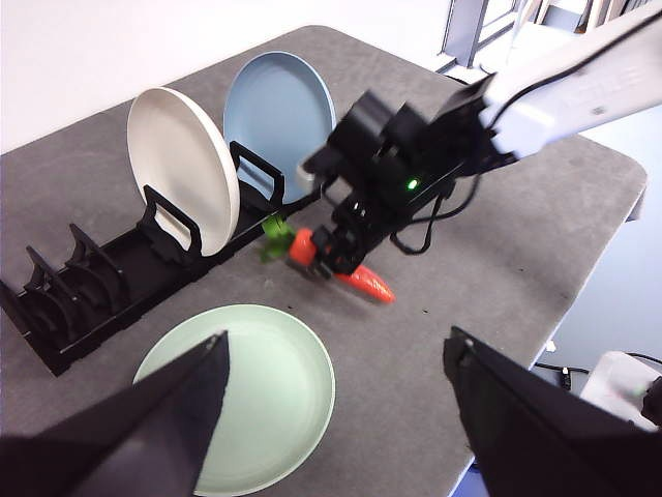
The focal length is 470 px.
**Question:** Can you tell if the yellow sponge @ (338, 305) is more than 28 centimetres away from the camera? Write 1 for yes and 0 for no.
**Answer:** I don't see a yellow sponge.

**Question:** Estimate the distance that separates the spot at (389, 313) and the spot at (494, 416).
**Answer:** roughly 47 centimetres

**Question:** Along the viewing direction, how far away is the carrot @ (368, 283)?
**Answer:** roughly 56 centimetres

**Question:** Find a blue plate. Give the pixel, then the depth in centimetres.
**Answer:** (280, 115), 66 centimetres

